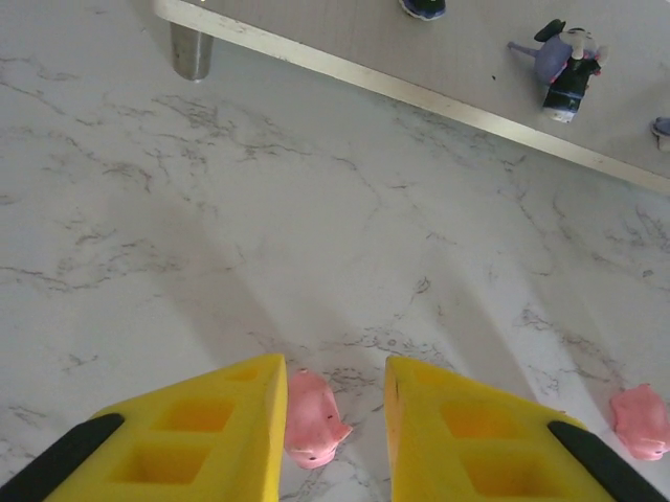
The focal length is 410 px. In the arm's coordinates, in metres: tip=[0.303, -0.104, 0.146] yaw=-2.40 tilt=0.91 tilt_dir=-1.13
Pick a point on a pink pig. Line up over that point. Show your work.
Pink pig: at (315, 421)
Going straight down, the gripper lands at: (246, 385)
Gap right in the image ~ 0.030 m
Gap up in the image ~ -0.016 m
Image right, in the arm's axes = (cos(yaw), sin(yaw)) = (cos(-2.40), sin(-2.40)) = (-0.737, -0.675)
Image up, in the arm's axes = (-sin(yaw), cos(yaw)) = (0.675, -0.737)
Move = gap right * image right + gap up * image up = 0.030 * (-0.737, -0.675) + (-0.016) * (0.675, -0.737) = (-0.033, -0.008) m
Goal = tip + move = (0.303, -0.104) + (-0.033, -0.008) = (0.270, -0.112) m
Distance to move = sqrt((-0.033)**2 + (-0.008)**2) = 0.034 m
Already lined up (within 0.02 m)? 0.034 >= 0.02, so no
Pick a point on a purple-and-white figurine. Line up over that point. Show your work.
Purple-and-white figurine: at (565, 65)
Going straight down, the gripper lands at: (246, 385)
Gap right in the image ~ 0.158 m
Gap up in the image ~ 0.182 m
Image right, in the arm's axes = (cos(yaw), sin(yaw)) = (cos(-2.40), sin(-2.40)) = (-0.737, -0.675)
Image up, in the arm's axes = (-sin(yaw), cos(yaw)) = (0.675, -0.737)
Move = gap right * image right + gap up * image up = 0.158 * (-0.737, -0.675) + 0.182 * (0.675, -0.737) = (0.006, -0.241) m
Goal = tip + move = (0.303, -0.104) + (0.006, -0.241) = (0.309, -0.345) m
Distance to move = sqrt(0.006**2 + (-0.241)**2) = 0.241 m
Already lined up (within 0.02 m)? 0.241 >= 0.02, so no
